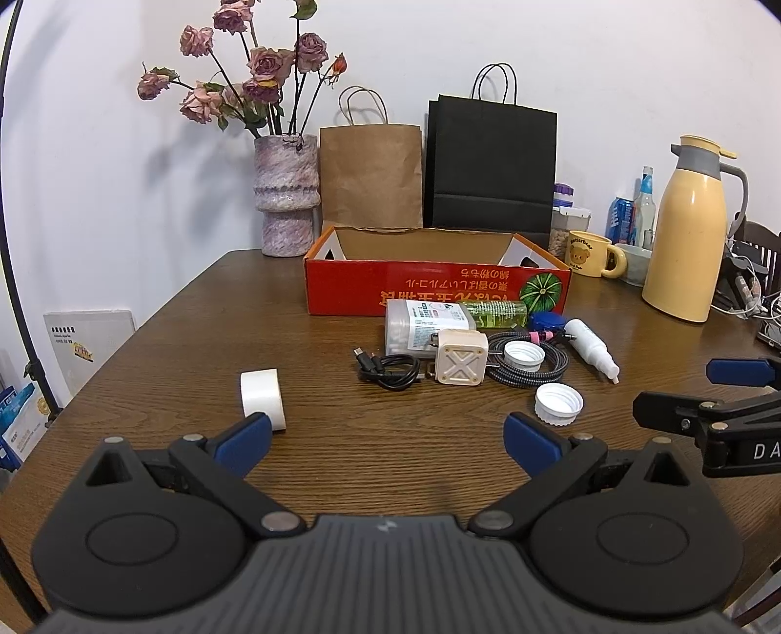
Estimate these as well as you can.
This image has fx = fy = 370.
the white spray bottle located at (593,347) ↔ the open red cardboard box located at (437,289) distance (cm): 19.0
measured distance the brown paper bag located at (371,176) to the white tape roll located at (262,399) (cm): 57.3
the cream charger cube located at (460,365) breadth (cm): 4.4
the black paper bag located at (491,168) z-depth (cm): 64.3
